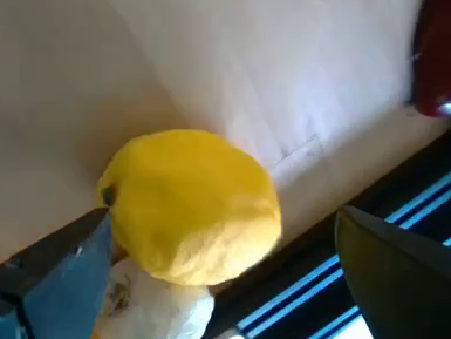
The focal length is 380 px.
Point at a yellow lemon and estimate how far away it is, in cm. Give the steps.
Position in the image: (185, 189)
Edges: (164, 131), (220, 282)
Size in pixels = √((220 - 164)² + (282 - 131)²) = 161 px
Physical size ≈ 5.3 cm
Depth = focal length × physical size / size in pixels = 380 × 5.3 / 161 = 12.5 cm
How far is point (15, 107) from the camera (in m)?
0.120
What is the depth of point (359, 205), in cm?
19.5
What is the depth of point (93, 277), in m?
0.088
